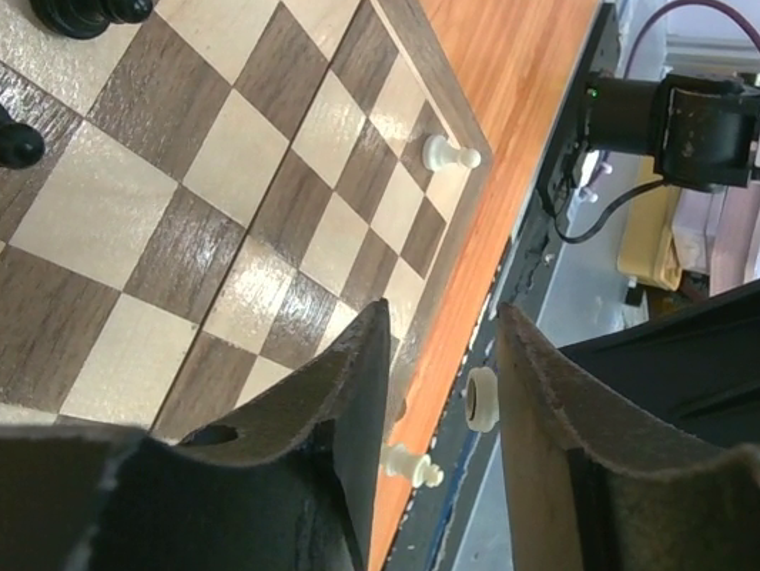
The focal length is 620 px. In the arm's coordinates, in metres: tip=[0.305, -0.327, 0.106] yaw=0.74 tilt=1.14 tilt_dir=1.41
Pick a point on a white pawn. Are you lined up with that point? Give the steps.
White pawn: at (444, 156)
Going straight down, the gripper lands at: (237, 262)
Gap right in the picture: about 0.112 m
Gap up in the picture: about 0.018 m
Picture right, in the arm's axes = (cos(yaw), sin(yaw)) = (cos(0.74), sin(0.74)) = (0.738, 0.674)
Picture up, in the arm's axes = (-sin(yaw), cos(yaw)) = (-0.674, 0.738)
Move = gap right * picture right + gap up * picture up = 0.112 * (0.738, 0.674) + 0.018 * (-0.674, 0.738) = (0.071, 0.089) m
Target = tip + move = (0.305, -0.327) + (0.071, 0.089) = (0.376, -0.238) m
Length of the move = sqrt(0.071^2 + 0.089^2) = 0.114 m
Lined up (within 0.02 m)? 0.114 >= 0.02, so no
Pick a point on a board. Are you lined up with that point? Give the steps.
Board: at (146, 271)
Going straight down, the gripper lands at: (237, 262)
Gap right in the picture: about -0.029 m
Gap up in the picture: about 0.006 m
Picture right, in the arm's axes = (cos(yaw), sin(yaw)) = (cos(0.74), sin(0.74)) = (0.738, 0.674)
Picture up, in the arm's axes = (-sin(yaw), cos(yaw)) = (-0.674, 0.738)
Move = gap right * picture right + gap up * picture up = -0.029 * (0.738, 0.674) + 0.006 * (-0.674, 0.738) = (-0.025, -0.015) m
Target = tip + move = (0.305, -0.327) + (-0.025, -0.015) = (0.280, -0.342) m
Length of the move = sqrt((-0.025)^2 + (-0.015)^2) = 0.029 m
Lined up (within 0.02 m)? 0.029 >= 0.02, so no
